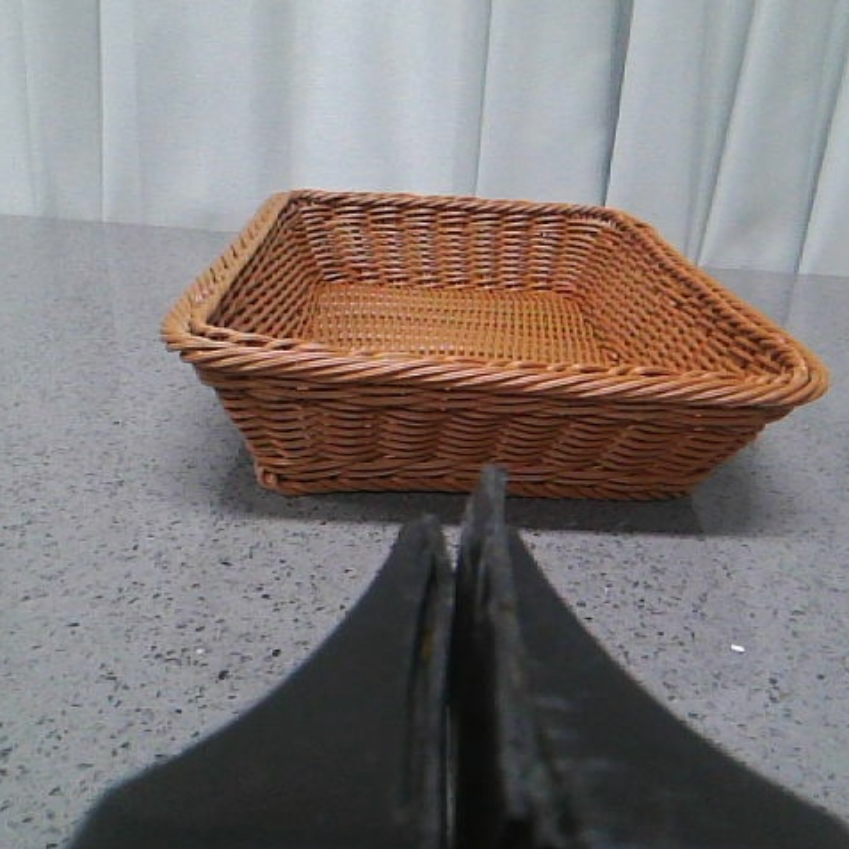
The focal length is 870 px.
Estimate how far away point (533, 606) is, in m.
0.092
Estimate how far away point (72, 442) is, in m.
0.363
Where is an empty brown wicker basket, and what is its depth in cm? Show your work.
Pixel: (485, 435)
Opposite edges: (162, 339), (808, 350)
Span in the image = sqrt((808 - 162)^2 + (350 - 339)^2) = 646 px
Actual span ≈ 23.9 cm
Depth = focal length * actual span / span in the image = 870 * 23.9 / 646 = 32.2 cm
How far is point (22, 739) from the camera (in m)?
0.214
